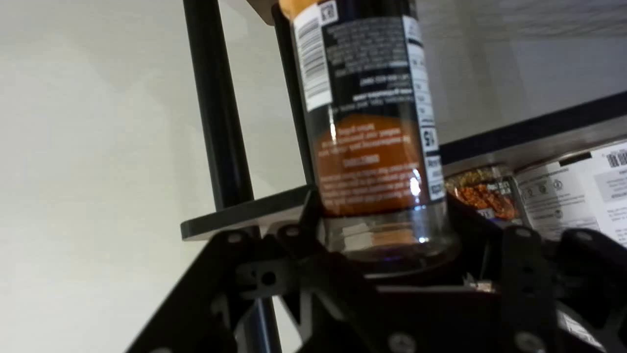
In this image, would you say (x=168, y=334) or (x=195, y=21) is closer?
(x=168, y=334)

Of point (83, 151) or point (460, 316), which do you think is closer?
point (460, 316)

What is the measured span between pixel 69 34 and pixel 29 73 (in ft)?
0.44

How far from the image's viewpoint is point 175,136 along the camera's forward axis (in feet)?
2.39

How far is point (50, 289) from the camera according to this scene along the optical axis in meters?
0.77

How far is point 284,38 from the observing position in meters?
0.51

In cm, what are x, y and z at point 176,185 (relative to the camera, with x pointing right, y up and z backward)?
(-28.1, -1.7, -72.2)

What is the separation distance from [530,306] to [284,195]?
16.3 centimetres

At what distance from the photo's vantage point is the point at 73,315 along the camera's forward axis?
752 mm

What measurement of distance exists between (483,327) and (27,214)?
0.98m

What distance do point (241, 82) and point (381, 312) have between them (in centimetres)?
64.0

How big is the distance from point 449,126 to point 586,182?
1.107 feet

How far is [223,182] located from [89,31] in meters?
0.74

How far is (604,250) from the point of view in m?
0.11

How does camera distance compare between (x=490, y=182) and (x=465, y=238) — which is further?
(x=490, y=182)

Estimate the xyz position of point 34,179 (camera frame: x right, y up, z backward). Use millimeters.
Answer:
(-619, -5, -791)

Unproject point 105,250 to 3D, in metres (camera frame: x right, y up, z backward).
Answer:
(-0.439, -0.154, -0.749)

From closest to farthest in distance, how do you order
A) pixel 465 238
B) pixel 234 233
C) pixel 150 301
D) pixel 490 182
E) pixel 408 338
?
1. pixel 408 338
2. pixel 234 233
3. pixel 465 238
4. pixel 490 182
5. pixel 150 301

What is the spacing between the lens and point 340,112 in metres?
0.12

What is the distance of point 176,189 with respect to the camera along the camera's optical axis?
2.368ft

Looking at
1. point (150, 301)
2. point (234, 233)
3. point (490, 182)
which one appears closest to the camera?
point (234, 233)

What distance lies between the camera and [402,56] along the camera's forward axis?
0.12 meters

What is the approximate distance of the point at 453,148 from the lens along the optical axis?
193 mm
